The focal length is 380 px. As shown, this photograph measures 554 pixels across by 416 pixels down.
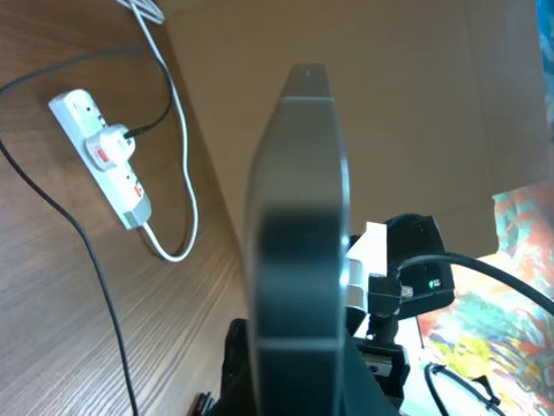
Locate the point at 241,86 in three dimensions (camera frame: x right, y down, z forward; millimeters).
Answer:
(-77, -276, 859)

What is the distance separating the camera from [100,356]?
1.576ft

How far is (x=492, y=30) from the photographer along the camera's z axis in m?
0.723

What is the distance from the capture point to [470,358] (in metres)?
2.350

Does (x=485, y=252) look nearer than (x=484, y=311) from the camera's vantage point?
Yes

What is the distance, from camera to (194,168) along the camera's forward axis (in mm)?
834

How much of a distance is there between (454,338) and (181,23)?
2375 millimetres

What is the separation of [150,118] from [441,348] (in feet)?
7.819

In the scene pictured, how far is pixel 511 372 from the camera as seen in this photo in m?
2.320

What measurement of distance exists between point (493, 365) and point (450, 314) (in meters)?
0.481

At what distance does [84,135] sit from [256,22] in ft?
1.562

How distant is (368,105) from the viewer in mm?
814

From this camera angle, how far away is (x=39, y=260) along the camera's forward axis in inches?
16.97

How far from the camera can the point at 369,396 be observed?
67mm

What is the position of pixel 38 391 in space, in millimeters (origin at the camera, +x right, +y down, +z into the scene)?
(-238, 184, 396)

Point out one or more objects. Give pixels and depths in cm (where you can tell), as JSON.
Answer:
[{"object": "socket", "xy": [104, 156], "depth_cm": 50.7}, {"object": "black cable", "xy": [84, 239]}]

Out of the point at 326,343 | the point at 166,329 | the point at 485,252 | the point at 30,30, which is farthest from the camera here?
the point at 485,252

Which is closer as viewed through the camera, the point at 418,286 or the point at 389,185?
the point at 418,286
